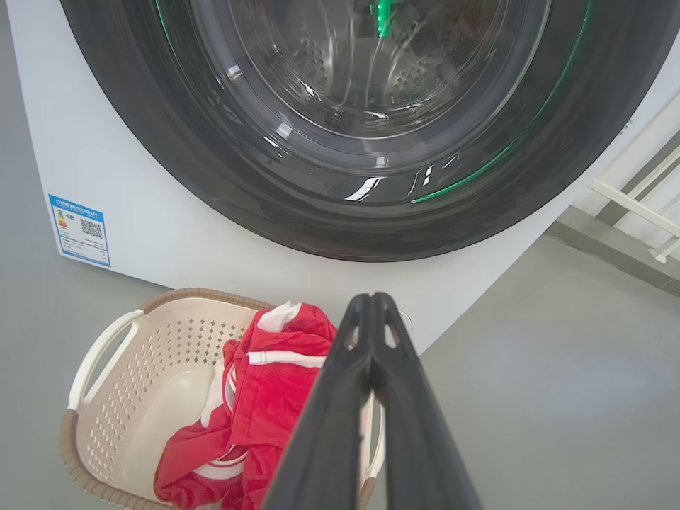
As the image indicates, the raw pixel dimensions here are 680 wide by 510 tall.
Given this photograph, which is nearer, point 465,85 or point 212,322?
point 465,85

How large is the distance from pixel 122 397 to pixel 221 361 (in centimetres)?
11.1

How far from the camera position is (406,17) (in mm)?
319

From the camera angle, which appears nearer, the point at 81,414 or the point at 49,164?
the point at 81,414

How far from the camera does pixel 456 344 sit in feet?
2.352

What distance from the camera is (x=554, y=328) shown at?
880 mm

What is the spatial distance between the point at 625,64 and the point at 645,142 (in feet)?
4.439

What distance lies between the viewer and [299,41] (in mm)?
357

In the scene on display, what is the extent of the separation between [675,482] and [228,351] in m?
0.943

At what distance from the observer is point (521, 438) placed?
0.610 m

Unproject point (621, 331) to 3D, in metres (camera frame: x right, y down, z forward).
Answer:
(0.869, 0.238, 0.988)

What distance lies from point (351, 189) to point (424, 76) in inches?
5.52

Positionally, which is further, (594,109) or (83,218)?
(83,218)

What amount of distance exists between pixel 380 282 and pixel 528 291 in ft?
2.186

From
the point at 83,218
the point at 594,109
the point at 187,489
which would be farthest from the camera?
the point at 83,218

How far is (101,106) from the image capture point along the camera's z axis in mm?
366

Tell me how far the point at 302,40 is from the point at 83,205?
352 millimetres

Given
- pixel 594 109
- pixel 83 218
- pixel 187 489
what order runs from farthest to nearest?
pixel 83 218, pixel 187 489, pixel 594 109

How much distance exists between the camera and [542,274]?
1052 millimetres

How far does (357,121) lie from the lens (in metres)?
0.390

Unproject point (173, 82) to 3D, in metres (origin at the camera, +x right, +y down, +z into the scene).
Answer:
(-0.149, -0.154, 0.315)

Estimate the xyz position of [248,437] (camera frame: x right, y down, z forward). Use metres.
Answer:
(-0.095, 0.193, 0.377)

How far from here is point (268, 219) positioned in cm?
40.2
